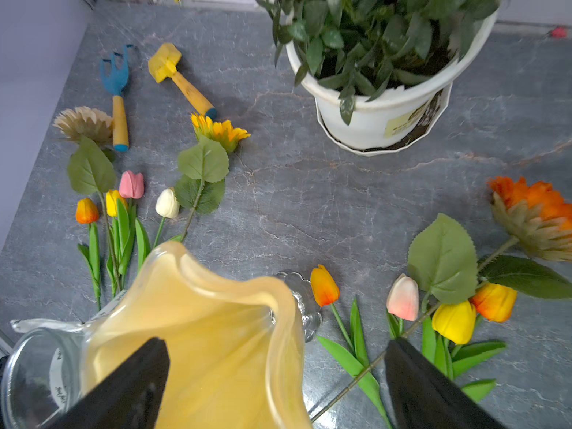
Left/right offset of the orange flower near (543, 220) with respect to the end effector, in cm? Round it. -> right: 24cm
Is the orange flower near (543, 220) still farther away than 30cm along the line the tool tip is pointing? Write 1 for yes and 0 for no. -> 0
